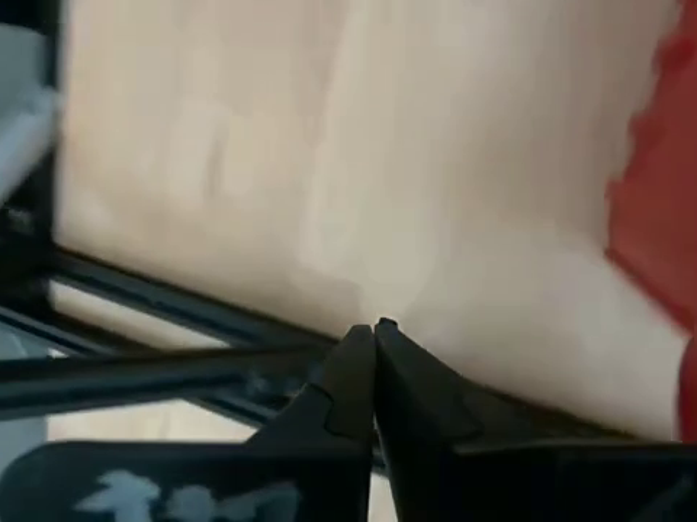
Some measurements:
The distance from the camera to pixel (231, 238) is 29.6 centimeters.
Along the camera's viewing axis, pixel (202, 171) is 29.4 centimeters out.
Pixel (397, 105) lies at roughly 25.7 centimeters from the camera.
The camera depth at pixel (45, 189) is 31.5 centimeters.
The 3D distance between pixel (349, 312) and pixel (202, 171) comes to 12.8 centimeters.
Between pixel (397, 105) and pixel (665, 419), the distance is 21.9 centimeters.
